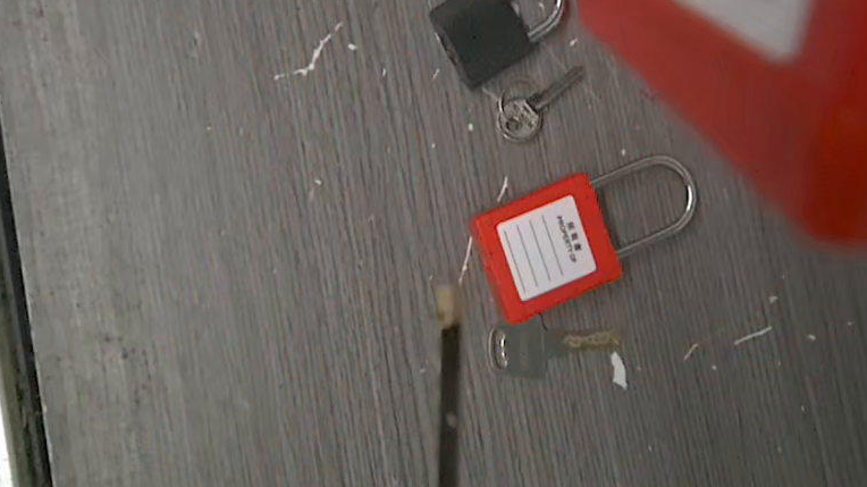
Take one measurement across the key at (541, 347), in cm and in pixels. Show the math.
Physical size ≈ 5.0 cm
Edge pixels: (491, 358), (616, 332)
Size in pixels = √((616 − 491)² + (358 − 332)²) = 128 px
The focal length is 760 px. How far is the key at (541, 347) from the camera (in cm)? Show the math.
Distance = focal length × physical size / size in pixels = 760 × 5.0 / 128 = 29.7 cm
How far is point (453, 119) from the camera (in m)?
0.296
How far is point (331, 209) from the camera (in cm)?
28.8
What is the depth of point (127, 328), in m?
0.276
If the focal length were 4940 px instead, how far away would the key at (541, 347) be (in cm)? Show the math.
Distance = focal length × physical size / size in pixels = 4940 × 5.0 / 128 = 193.0 cm
